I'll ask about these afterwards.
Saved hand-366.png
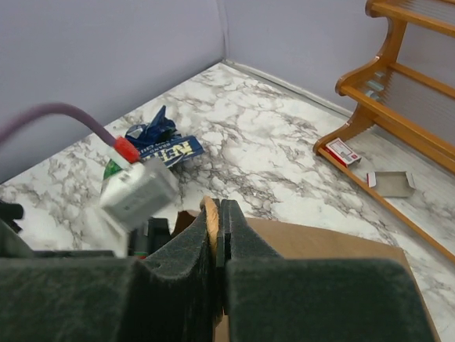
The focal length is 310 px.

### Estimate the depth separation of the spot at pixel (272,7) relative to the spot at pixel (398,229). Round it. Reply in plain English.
The extra depth of the spot at pixel (272,7) over the spot at pixel (398,229) is 23 cm.

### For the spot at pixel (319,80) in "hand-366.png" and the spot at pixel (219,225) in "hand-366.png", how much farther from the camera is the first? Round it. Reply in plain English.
The spot at pixel (319,80) in "hand-366.png" is farther from the camera than the spot at pixel (219,225) in "hand-366.png" by 67 cm.

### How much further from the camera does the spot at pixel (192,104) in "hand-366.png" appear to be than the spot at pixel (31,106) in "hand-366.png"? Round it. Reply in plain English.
Compared with the spot at pixel (31,106) in "hand-366.png", the spot at pixel (192,104) in "hand-366.png" is farther from the lens by 12 cm.

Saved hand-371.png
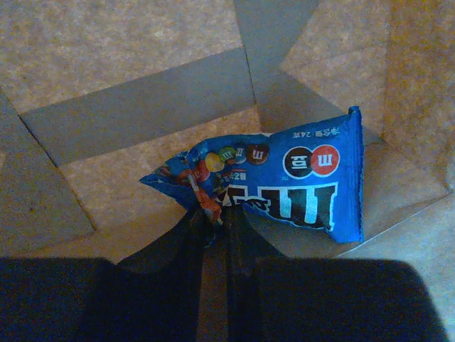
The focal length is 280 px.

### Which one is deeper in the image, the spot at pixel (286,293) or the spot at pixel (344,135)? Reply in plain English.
Comparing how far the spot at pixel (344,135) and the spot at pixel (286,293) are from the camera, the farther is the spot at pixel (344,135).

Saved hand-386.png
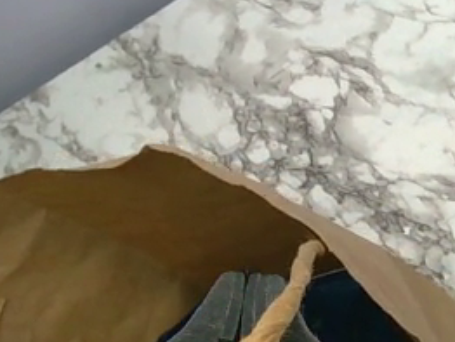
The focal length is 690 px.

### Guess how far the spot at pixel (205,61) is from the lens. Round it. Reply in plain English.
The spot at pixel (205,61) lies at roughly 79 cm from the camera.

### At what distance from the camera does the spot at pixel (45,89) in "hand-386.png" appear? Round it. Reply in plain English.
The distance from the camera to the spot at pixel (45,89) in "hand-386.png" comes out to 84 cm.

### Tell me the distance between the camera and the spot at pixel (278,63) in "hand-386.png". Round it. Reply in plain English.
The camera is separated from the spot at pixel (278,63) in "hand-386.png" by 75 cm.

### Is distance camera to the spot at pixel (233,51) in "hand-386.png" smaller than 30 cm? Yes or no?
No

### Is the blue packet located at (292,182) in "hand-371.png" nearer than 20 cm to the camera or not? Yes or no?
Yes

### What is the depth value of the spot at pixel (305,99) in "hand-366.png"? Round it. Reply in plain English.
Along the camera's viewing axis, the spot at pixel (305,99) in "hand-366.png" is 80 cm out.

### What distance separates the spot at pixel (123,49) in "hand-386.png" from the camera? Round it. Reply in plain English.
Relative to the camera, the spot at pixel (123,49) in "hand-386.png" sits at a depth of 84 cm.

